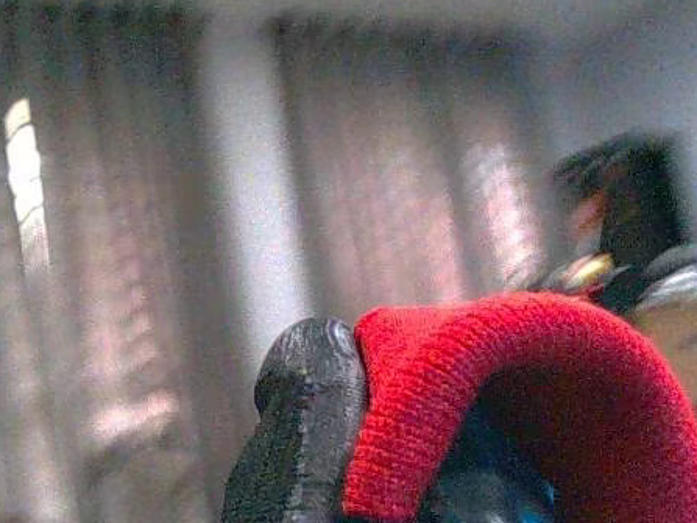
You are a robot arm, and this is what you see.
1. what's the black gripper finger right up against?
it's right next to the red knitted fabric.
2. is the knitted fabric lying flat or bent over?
bent
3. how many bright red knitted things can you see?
just one
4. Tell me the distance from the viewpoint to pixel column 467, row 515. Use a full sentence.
From the lens, pixel column 467, row 515 is about 5.7 cm away.
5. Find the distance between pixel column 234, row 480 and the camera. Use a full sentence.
The estimated depth of pixel column 234, row 480 from the camera is 6.8 cm.
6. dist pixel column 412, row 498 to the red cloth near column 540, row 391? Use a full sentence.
Pixel column 412, row 498 and the red cloth near column 540, row 391 sit about 2.2 cm from each other.
